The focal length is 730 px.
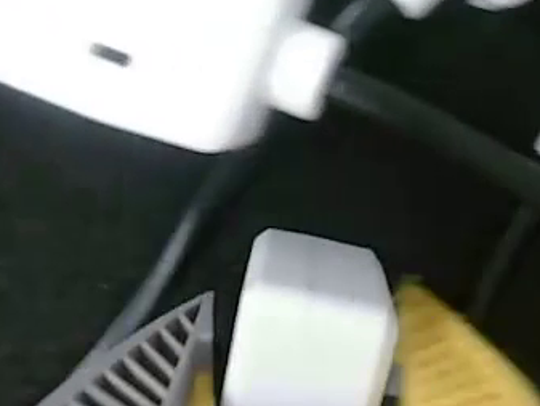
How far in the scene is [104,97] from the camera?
0.096 metres

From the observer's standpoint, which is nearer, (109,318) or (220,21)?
(220,21)

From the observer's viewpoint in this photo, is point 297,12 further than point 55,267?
No

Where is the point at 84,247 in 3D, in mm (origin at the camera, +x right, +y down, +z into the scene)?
(-30, 7, 119)

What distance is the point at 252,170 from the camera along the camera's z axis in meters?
0.113

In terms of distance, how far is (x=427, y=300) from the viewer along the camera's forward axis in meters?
0.114

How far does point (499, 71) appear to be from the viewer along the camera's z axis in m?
0.106

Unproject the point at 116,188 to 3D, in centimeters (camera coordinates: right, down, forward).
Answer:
(-2.5, -0.2, 11.6)

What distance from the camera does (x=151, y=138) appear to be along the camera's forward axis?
0.114 meters

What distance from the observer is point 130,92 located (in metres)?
0.096

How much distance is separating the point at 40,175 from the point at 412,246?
6.0cm

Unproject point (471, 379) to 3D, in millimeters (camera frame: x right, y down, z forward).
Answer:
(28, 24, 101)

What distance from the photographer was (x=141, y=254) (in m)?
0.118

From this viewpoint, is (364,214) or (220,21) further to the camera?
(364,214)

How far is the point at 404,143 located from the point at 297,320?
0.031m

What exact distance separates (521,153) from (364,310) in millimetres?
34

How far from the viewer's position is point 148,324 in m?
0.121

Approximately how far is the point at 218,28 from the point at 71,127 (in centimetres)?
3.4

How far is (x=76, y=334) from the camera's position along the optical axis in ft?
0.403

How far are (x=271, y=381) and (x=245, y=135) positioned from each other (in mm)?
35

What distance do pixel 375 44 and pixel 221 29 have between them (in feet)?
0.084
